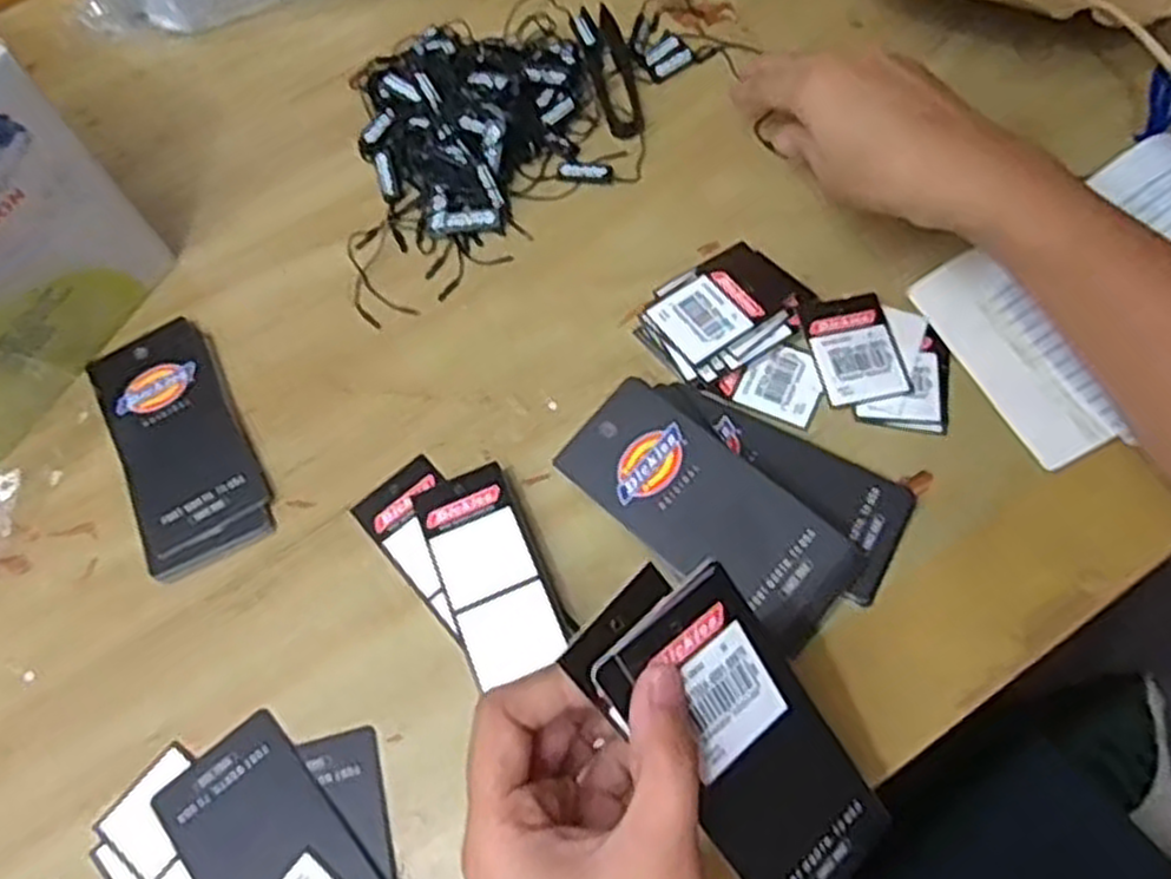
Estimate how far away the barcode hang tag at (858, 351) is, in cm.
40.0
